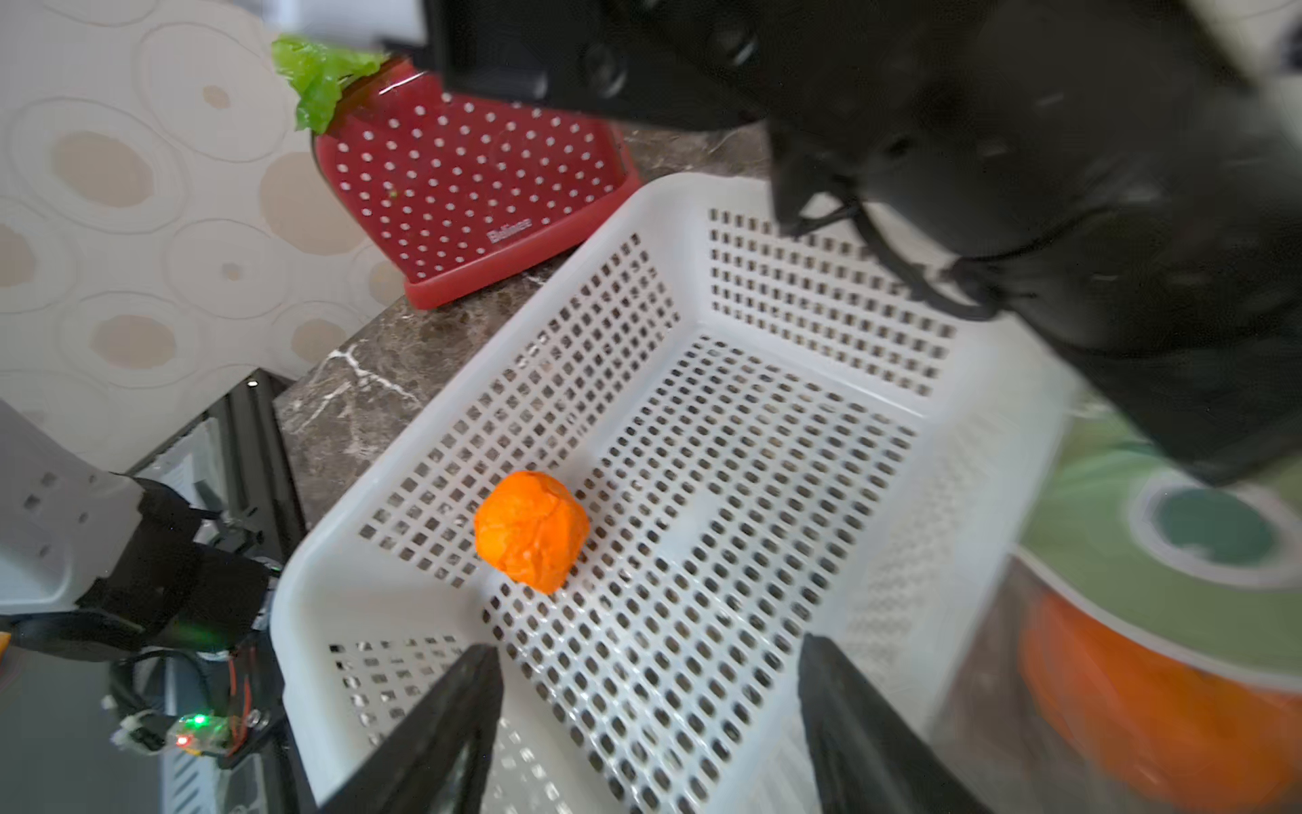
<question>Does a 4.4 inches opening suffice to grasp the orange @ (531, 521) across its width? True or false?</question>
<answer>True.</answer>
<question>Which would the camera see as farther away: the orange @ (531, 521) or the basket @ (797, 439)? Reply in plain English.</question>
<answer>The basket is more distant.</answer>
